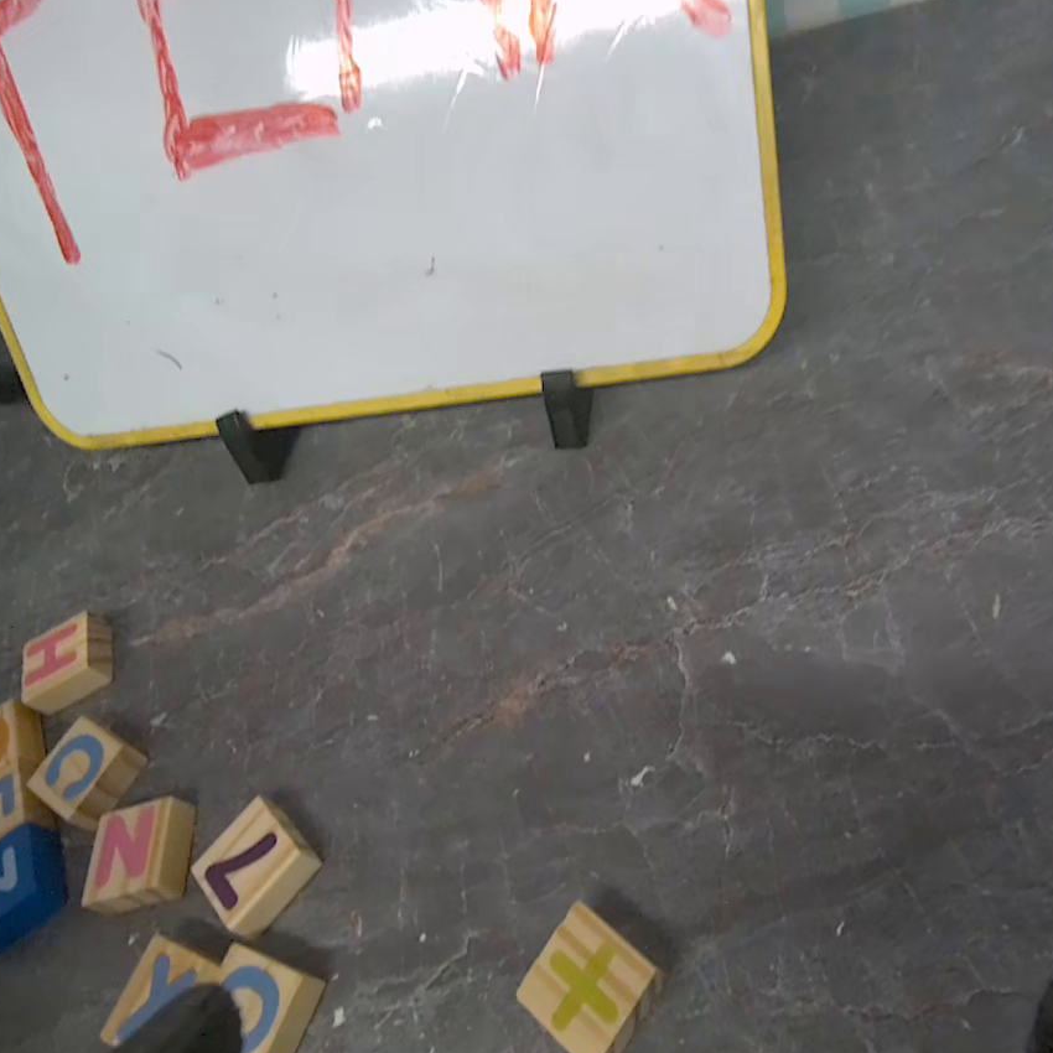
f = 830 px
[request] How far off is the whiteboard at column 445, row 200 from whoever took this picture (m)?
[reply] 0.326 m
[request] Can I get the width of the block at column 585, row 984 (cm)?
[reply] 3.1 cm
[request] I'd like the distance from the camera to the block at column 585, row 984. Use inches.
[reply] 9.0 in
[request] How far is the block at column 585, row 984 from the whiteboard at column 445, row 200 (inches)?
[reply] 10.6 in
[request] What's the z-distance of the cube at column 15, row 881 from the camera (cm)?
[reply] 29.6 cm
